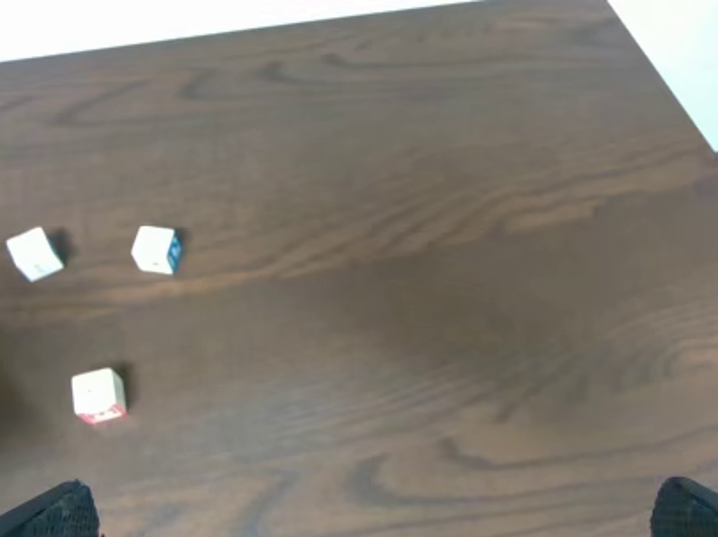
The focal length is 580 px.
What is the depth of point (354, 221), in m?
0.562
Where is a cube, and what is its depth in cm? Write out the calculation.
Position in the image: (36, 257)
Opposite edges: (23, 234), (45, 276)
Size in pixels = √((45 - 23)² + (276 - 234)²) = 47 px
Real size ≈ 4.0 cm
Depth = focal length × real size / size in pixels = 580 × 4.0 / 47 = 49.4 cm
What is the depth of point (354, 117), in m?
0.626
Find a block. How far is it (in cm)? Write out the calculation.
Position in the image: (98, 385)
Opposite edges: (92, 371), (104, 419)
Size in pixels = √((104 - 92)² + (419 - 371)²) = 49 px
Real size ≈ 3.8 cm
Depth = focal length × real size / size in pixels = 580 × 3.8 / 49 = 45.0 cm
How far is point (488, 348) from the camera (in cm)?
50.8
